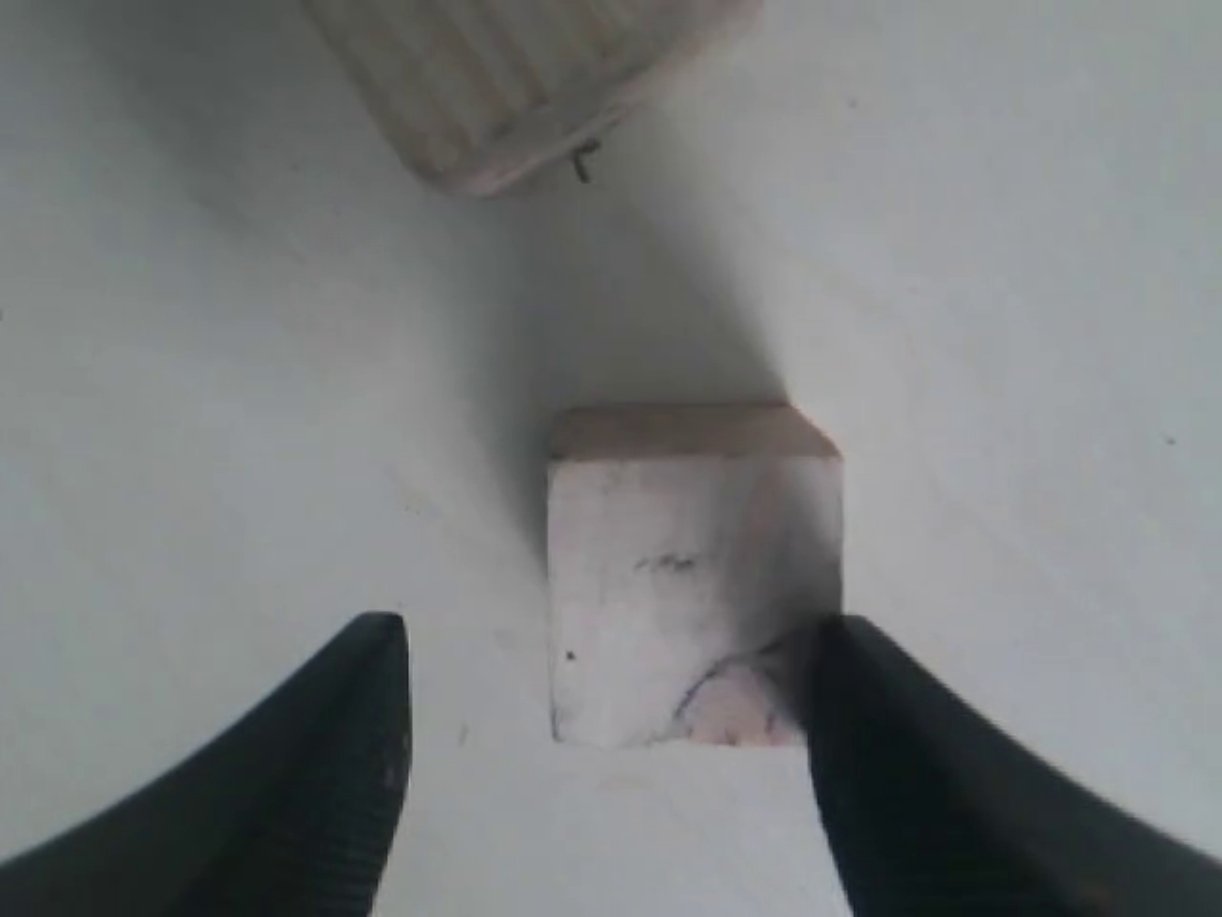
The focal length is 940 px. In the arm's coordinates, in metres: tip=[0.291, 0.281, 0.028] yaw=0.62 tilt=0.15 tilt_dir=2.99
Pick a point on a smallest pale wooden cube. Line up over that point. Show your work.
Smallest pale wooden cube: at (694, 574)
Going straight down, the gripper lands at: (605, 664)
Error right in the picture ≈ 0.010 m
Error up in the picture ≈ 0.012 m
Picture right, in the arm's axes = (cos(yaw), sin(yaw)) = (cos(0.62), sin(0.62)) = (0.814, 0.581)
Picture up, in the arm's axes = (-sin(yaw), cos(yaw)) = (-0.581, 0.814)
Move = error right * picture right + error up * picture up = 0.010 * (0.814, 0.581) + 0.012 * (-0.581, 0.814) = (0.001, 0.016) m
Goal = tip + move = (0.291, 0.281) + (0.001, 0.016) = (0.292, 0.297) m
Distance to move = sqrt(0.001^2 + 0.016^2) = 0.016 m
Already lined up (within 0.02 m)? 0.016 < 0.02, so yes
